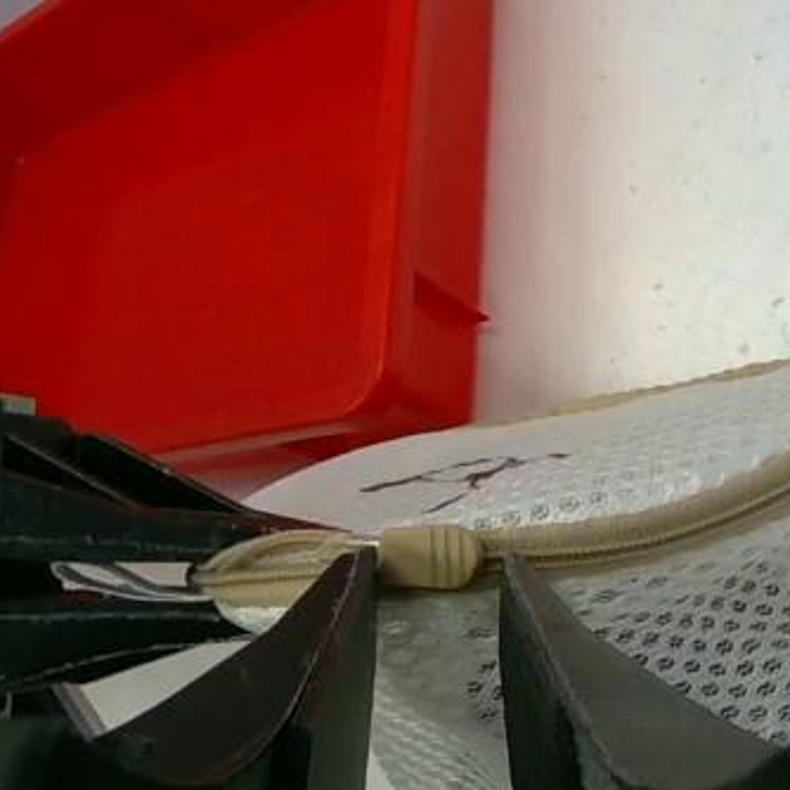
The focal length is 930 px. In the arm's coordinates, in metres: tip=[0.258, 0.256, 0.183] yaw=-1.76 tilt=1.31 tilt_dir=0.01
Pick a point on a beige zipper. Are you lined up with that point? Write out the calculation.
Beige zipper: pixel (266, 571)
Going straight down, the gripper lands at: (459, 552)
Gap right in the picture ≈ -0.035 m
Gap up in the picture ≈ -0.001 m
Picture right, in the arm's axes = (cos(yaw), sin(yaw)) = (cos(-1.76), sin(-1.76)) = (-0.188, -0.982)
Picture up, in the arm's axes = (-sin(yaw), cos(yaw)) = (0.982, -0.188)
Move = gap right · picture right + gap up · picture up = -0.035 · (-0.188, -0.982) + (-0.001) · (0.982, -0.188) = (0.006, 0.035) m
New position = tip + move = (0.258, 0.256) + (0.006, 0.035) = (0.264, 0.291) m
Length of the move = √(0.006² + 0.035²) = 0.036 m
Lined up (within 0.02 m)? 0.036 ≥ 0.02, so no
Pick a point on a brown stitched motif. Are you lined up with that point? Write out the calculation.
Brown stitched motif: pixel (493, 464)
Going straight down, the gripper lands at: (459, 552)
Gap right in the picture ≈ -0.013 m (measured in the arm's xy plane; from this camera angle, the point appears right of the landing spot)
Gap up in the picture ≈ 0.027 m
Picture right, in the arm's axes = (cos(yaw), sin(yaw)) = (cos(-1.76), sin(-1.76)) = (-0.188, -0.982)
Picture up, in the arm's axes = (-sin(yaw), cos(yaw)) = (0.982, -0.188)
Move = gap right · picture right + gap up · picture up = -0.013 · (-0.188, -0.982) + 0.027 · (0.982, -0.188) = (0.029, 0.008) m
New position = tip + move = (0.258, 0.256) + (0.029, 0.008) = (0.287, 0.264) m
Length of the move = √(0.029² + 0.008²) = 0.030 m
Lined up (within 0.02 m)? 0.030 ≥ 0.02, so no
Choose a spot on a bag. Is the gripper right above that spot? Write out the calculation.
Bag: pixel (717, 521)
Going straight down, the gripper lands at: (459, 552)
Gap right in the picture ≈ 0.033 m
Gap up in the picture ≈ 0.007 m
Picture right, in the arm's axes = (cos(yaw), sin(yaw)) = (cos(-1.76), sin(-1.76)) = (-0.188, -0.982)
Picture up, in the arm's axes = (-sin(yaw), cos(yaw)) = (0.982, -0.188)
Move = gap right · picture right + gap up · picture up = 0.033 · (-0.188, -0.982) + 0.007 · (0.982, -0.188) = (0.001, -0.034) m
New position = tip + move = (0.258, 0.256) + (0.001, -0.034) = (0.259, 0.222) m
Length of the move = √(0.001² + (-0.034)²) = 0.034 m
Lined up (within 0.02 m)? 0.034 ≥ 0.02, so no
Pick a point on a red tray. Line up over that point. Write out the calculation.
Red tray: pixel (180, 216)
Going straight down, the gripper lands at: (459, 552)
Gap right in the picture ≈ -0.294 m
Gap up in the picture ≈ 0.265 m
Picture right, in the arm's axes = (cos(yaw), sin(yaw)) = (cos(-1.76), sin(-1.76)) = (-0.188, -0.982)
Picture up, in the arm's axes = (-sin(yaw), cos(yaw)) = (0.982, -0.188)
Move = gap right · picture right + gap up · picture up = -0.294 · (-0.188, -0.982) + 0.265 · (0.982, -0.188) = (0.316, 0.239) m
New position = tip + move = (0.258, 0.256) + (0.316, 0.239) = (0.574, 0.495) m
Length of the move = √(0.316² + 0.239²) = 0.396 m
Lined up to begin with (within 0.02 m)? 0.396 ≥ 0.02, so no
